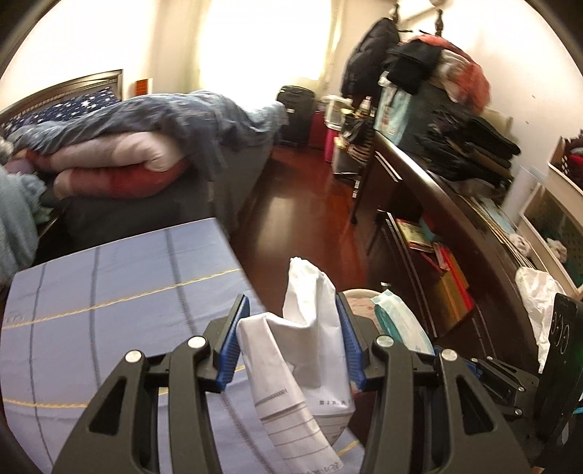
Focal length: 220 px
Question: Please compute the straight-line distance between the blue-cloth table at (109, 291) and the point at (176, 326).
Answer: about 148mm

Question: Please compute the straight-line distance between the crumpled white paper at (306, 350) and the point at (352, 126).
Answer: about 1788mm

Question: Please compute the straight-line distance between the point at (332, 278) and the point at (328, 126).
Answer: about 1712mm

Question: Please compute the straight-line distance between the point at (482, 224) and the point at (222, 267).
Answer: about 617mm

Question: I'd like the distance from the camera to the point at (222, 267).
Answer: about 366mm

